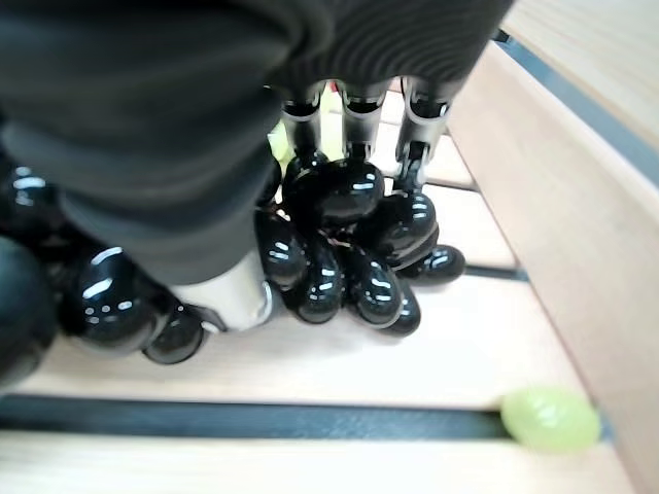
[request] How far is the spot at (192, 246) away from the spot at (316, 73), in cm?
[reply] about 4.9 cm
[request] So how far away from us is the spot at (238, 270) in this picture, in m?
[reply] about 0.105 m
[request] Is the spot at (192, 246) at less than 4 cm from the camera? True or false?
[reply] false
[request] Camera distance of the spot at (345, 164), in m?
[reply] about 0.133 m
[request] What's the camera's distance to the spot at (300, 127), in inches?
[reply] about 5.5 in
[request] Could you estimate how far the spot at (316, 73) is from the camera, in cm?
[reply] about 7.0 cm
